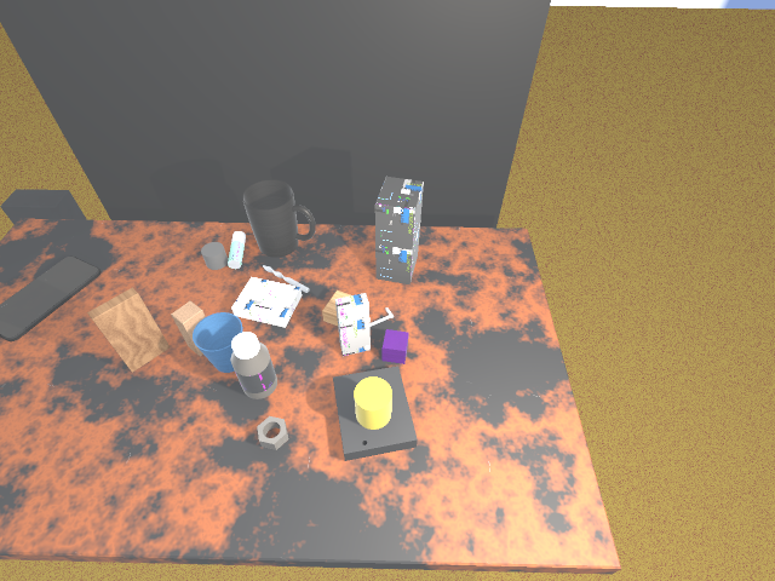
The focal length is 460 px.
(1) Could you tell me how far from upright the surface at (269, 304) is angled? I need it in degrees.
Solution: 90 deg
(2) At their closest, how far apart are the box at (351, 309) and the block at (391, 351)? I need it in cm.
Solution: 2 cm
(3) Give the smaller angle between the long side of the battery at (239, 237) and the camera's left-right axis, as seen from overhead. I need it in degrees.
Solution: 85 deg
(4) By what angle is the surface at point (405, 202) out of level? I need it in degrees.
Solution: 2 deg
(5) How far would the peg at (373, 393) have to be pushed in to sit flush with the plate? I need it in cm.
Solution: 5 cm
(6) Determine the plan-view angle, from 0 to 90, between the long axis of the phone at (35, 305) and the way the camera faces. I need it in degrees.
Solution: 26 deg
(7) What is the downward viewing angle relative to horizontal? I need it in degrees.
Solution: 48 deg
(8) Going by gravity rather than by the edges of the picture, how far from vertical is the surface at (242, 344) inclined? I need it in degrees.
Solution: 90 deg
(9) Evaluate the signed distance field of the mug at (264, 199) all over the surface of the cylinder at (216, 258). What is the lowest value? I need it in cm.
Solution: 5 cm
